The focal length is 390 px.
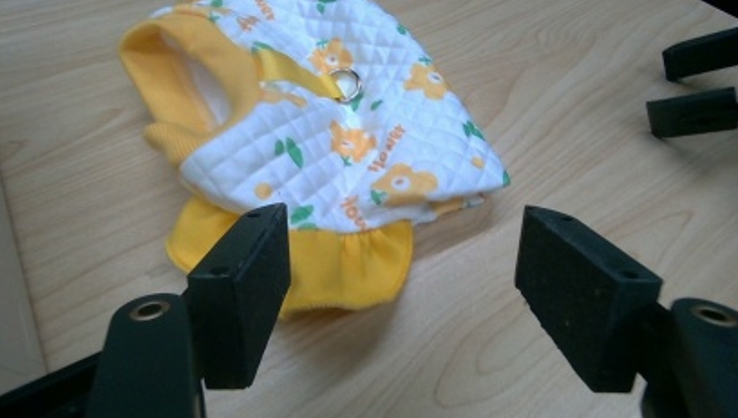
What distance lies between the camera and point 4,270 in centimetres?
15.3

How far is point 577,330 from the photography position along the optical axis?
2.92 inches

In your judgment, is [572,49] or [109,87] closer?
[109,87]

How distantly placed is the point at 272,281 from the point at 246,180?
0.081 m

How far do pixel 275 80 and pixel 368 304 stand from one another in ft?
0.392

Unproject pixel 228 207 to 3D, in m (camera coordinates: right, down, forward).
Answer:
(-0.056, -0.001, 0.156)

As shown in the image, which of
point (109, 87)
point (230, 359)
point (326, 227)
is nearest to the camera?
point (230, 359)

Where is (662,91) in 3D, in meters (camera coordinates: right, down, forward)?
(0.204, -0.082, 0.271)

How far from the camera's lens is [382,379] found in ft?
0.508

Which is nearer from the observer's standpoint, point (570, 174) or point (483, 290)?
point (483, 290)

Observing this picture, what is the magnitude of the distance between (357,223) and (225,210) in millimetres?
56

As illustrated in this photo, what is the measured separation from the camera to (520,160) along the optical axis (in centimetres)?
22.4

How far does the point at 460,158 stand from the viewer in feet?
0.601

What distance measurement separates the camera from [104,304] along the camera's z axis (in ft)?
0.534

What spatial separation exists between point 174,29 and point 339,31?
91 millimetres

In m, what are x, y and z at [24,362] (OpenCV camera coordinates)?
(-0.119, 0.053, 0.135)

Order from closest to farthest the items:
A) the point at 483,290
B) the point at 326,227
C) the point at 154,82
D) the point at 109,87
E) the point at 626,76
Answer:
the point at 326,227 → the point at 483,290 → the point at 154,82 → the point at 109,87 → the point at 626,76

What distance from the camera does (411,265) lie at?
0.599 ft

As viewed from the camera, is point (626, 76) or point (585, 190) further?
point (626, 76)

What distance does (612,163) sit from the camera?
22.8 centimetres

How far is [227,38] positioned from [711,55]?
11.84 inches

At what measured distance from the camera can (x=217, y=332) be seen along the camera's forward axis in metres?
0.067

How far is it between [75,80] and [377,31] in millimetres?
186
